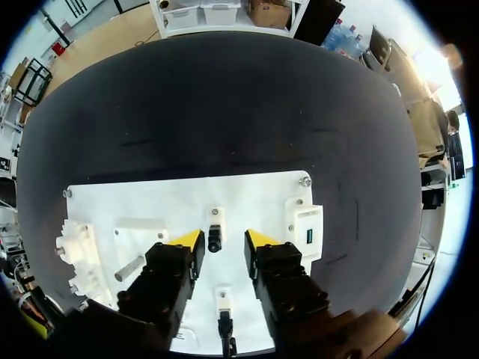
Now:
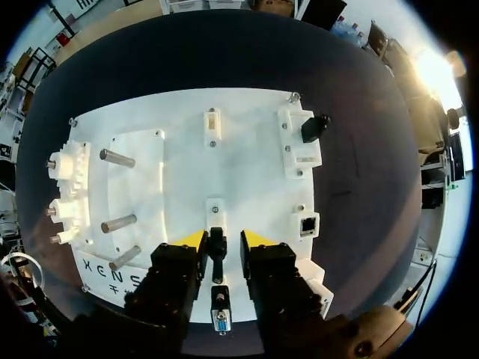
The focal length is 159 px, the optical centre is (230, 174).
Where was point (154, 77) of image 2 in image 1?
[143, 151]
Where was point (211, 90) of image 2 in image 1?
[212, 179]
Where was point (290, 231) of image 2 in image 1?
hidden
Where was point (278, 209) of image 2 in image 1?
hidden
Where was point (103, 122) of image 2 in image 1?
[99, 204]
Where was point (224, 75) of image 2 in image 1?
[226, 152]
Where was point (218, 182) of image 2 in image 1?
[227, 276]
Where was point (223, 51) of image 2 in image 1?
[222, 109]
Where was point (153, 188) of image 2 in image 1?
hidden
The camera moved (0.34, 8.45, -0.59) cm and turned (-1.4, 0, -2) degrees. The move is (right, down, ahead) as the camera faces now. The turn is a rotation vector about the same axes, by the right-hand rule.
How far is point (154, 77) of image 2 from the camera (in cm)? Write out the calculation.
Match in image 1: (143, 151)
Lens distortion: too large to triangulate
Depth ≈ 14.3 cm
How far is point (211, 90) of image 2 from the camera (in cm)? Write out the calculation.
Match in image 1: (212, 179)
Lens distortion: too large to triangulate
Depth ≈ 14.1 cm
